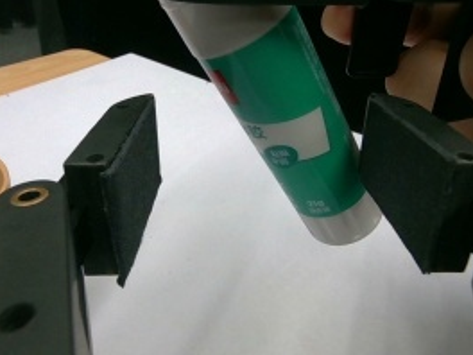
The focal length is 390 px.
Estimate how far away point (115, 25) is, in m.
1.26
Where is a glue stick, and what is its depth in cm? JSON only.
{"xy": [248, 40], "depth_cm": 8.3}
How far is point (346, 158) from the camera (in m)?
0.10
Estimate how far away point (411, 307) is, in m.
0.25
